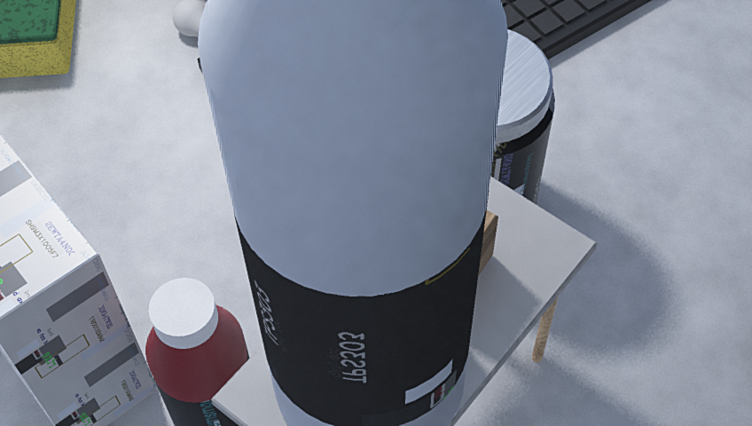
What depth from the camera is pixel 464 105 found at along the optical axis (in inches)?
11.83

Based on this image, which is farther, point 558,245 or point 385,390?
point 558,245

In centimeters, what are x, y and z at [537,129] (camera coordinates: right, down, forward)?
(8.6, -4.4, 59.7)

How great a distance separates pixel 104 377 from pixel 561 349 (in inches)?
10.06

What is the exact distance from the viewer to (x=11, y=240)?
20.19 inches

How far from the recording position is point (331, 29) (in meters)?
0.279

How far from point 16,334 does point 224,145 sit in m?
0.225

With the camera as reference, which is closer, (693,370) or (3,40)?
(693,370)

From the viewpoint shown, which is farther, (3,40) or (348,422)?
(3,40)

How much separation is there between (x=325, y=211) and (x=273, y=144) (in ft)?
0.097

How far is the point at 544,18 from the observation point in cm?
75.9

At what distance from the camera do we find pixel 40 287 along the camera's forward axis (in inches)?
19.65

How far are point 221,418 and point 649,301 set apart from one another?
10.31 inches

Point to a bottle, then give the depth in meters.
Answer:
[192, 351], 0.521 meters

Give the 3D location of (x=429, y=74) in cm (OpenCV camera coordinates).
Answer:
(1.4, -3.6, 29.0)

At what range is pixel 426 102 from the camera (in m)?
0.294

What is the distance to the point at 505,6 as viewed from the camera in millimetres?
765

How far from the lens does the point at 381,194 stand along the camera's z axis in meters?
0.313
